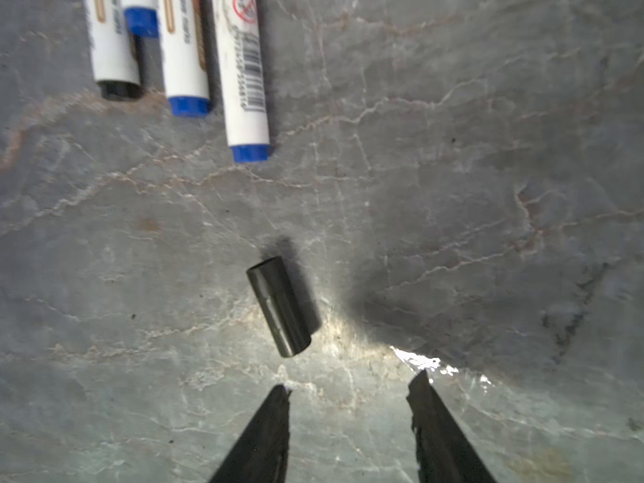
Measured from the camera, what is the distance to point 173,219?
0.464ft

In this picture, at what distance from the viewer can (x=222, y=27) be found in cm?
10.3

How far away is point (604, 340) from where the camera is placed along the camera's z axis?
0.316ft

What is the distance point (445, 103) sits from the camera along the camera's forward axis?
0.319 ft

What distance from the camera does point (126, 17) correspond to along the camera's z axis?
11.6cm

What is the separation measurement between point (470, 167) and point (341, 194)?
45 millimetres

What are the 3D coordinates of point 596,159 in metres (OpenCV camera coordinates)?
(0.083, -0.023, 0.087)

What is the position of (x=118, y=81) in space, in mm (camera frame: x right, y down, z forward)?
(-76, -57, 124)

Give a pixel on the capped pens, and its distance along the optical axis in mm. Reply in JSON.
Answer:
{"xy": [187, 21], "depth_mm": 110}

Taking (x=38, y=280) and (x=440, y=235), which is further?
(x=38, y=280)

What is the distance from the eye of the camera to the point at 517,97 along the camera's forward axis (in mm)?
90

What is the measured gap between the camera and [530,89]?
89 millimetres

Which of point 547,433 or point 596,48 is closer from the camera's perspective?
point 596,48

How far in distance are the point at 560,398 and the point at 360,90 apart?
120 mm

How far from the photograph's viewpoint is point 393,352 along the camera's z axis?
12.1 centimetres

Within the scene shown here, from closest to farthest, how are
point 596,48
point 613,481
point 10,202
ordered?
1. point 596,48
2. point 613,481
3. point 10,202

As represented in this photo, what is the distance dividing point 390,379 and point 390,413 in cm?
1.4

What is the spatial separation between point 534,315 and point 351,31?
0.355ft
